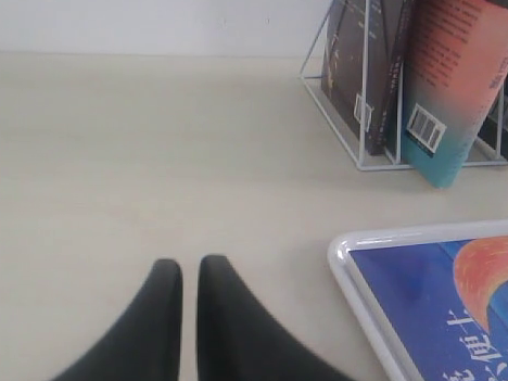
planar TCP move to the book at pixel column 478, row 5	right 8 inches / up 2 inches
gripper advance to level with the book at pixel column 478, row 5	13 inches
